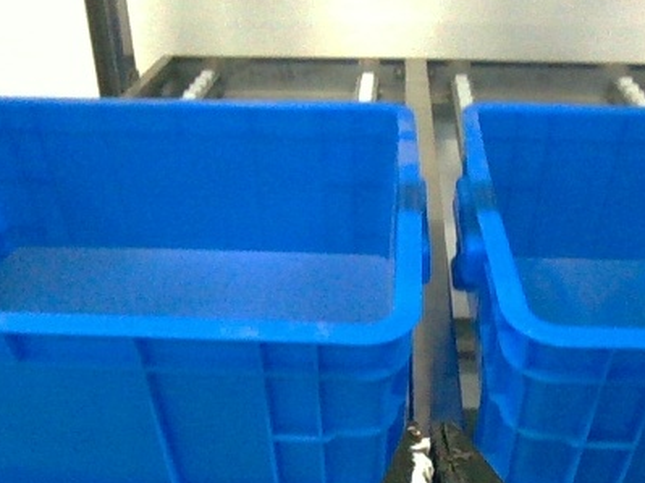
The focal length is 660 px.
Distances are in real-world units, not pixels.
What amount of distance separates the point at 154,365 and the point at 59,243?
0.395 meters

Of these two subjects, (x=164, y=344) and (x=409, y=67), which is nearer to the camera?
(x=164, y=344)

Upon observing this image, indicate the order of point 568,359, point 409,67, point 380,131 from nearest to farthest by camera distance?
1. point 568,359
2. point 380,131
3. point 409,67

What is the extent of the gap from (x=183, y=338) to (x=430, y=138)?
0.609 m

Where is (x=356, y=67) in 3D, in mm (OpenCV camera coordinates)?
(61, -311, 1189)

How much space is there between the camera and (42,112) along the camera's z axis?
2.020 feet

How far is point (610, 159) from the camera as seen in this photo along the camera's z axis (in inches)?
22.72

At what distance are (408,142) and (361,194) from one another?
0.376ft

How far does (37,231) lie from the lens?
2.236 ft

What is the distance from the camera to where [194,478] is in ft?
1.300

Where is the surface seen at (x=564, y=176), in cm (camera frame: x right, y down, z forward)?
(22.2, -6.0, 59.0)

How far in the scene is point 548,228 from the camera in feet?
2.036

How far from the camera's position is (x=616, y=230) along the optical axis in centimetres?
61.4

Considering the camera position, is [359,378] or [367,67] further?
[367,67]

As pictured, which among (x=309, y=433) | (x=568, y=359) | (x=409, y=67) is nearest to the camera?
(x=568, y=359)

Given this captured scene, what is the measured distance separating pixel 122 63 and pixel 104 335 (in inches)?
32.74

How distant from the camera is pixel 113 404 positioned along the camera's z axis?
0.363 meters

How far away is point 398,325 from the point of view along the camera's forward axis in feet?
1.047

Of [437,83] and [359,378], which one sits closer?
[359,378]

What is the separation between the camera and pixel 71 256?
674 millimetres

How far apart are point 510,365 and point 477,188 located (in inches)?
5.75

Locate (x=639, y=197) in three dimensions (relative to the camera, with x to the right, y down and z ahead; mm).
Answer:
(295, -42, 594)

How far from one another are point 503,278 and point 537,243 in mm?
305
